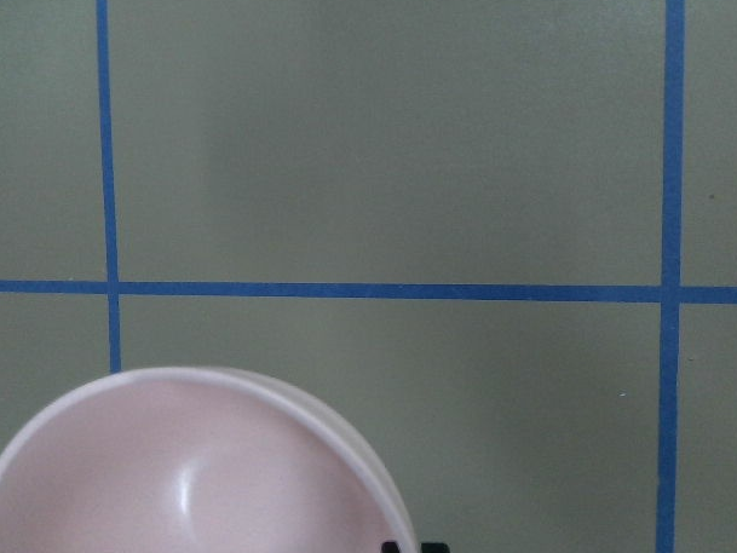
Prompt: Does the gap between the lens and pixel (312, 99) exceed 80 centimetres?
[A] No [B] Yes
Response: [A] No

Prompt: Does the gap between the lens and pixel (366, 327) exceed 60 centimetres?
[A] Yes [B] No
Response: [B] No

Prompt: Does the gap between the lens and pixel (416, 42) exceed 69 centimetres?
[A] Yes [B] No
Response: [B] No

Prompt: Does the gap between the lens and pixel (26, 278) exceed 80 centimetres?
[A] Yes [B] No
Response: [B] No

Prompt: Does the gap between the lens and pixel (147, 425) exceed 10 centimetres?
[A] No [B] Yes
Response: [B] Yes

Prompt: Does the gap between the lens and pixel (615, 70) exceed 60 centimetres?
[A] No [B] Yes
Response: [A] No

